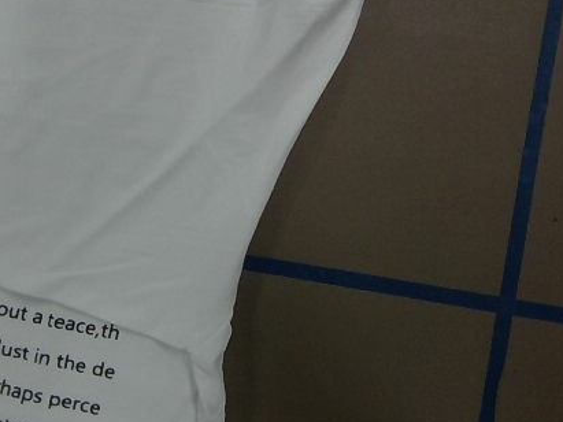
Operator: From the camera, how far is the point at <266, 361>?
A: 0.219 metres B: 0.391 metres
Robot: B
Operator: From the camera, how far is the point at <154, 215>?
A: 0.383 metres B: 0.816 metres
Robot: A
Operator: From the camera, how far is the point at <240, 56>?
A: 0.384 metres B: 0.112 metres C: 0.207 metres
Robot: A
